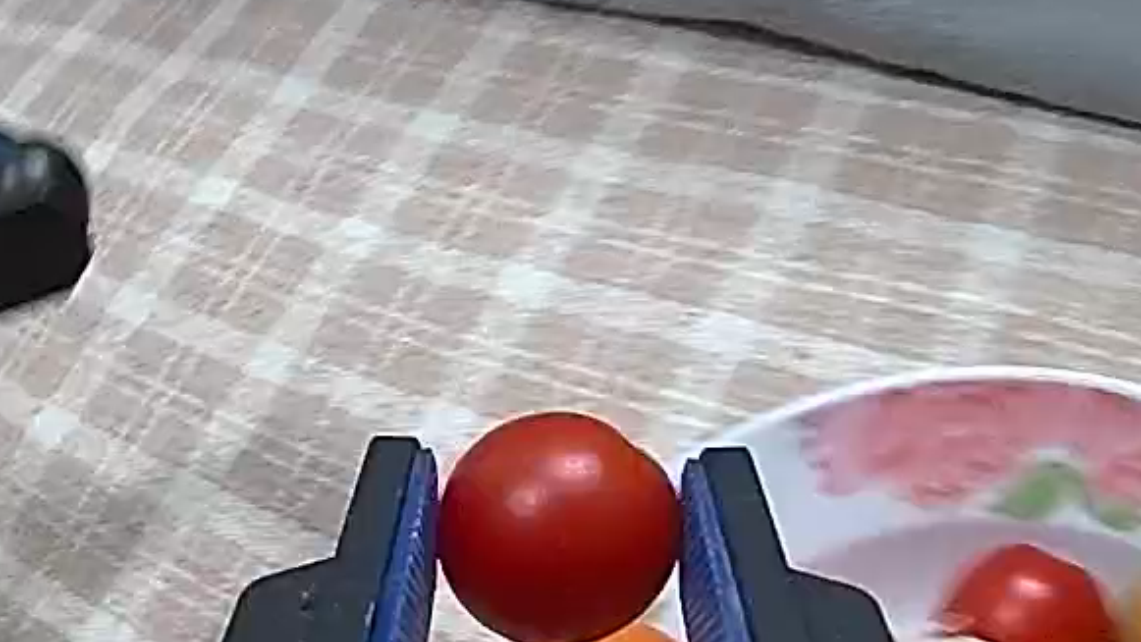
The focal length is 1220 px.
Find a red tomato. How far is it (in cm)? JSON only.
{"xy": [558, 527], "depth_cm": 12.0}
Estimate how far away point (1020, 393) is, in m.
0.20
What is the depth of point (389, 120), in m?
0.33
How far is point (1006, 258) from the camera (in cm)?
25.5
